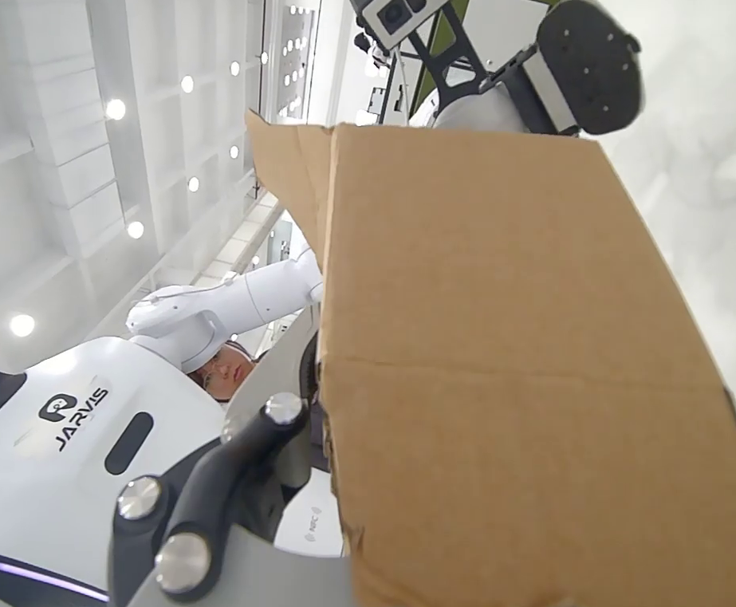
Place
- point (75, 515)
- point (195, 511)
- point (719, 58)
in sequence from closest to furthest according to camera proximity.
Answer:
point (195, 511)
point (719, 58)
point (75, 515)

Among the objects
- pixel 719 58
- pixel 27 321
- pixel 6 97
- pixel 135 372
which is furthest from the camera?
pixel 27 321

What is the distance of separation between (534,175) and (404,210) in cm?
4.1

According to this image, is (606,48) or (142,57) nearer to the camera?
(606,48)

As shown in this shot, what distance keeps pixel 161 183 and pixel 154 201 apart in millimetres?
327

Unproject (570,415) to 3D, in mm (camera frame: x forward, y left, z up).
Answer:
(65, -34, -19)

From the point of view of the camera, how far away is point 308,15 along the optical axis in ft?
21.206

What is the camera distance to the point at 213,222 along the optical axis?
6509 millimetres

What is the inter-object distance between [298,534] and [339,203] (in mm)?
441

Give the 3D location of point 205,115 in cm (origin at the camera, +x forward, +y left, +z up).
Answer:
(600.2, 273.2, 314.3)

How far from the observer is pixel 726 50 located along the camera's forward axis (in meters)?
0.272

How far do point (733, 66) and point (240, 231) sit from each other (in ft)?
23.418

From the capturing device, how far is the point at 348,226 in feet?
0.289

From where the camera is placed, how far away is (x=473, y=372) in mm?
68

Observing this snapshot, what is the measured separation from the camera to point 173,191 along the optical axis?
570.8 cm

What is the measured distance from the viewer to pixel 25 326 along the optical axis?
3.850 m

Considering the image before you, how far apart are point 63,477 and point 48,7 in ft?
16.949

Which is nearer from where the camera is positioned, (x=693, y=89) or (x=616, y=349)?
(x=616, y=349)

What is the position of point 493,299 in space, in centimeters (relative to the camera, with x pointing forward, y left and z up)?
(7.7, -2.5, 0.1)

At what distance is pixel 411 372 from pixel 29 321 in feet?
17.751

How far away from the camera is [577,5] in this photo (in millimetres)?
145

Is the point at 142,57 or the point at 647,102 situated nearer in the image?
the point at 647,102

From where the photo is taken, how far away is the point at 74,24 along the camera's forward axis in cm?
357.1
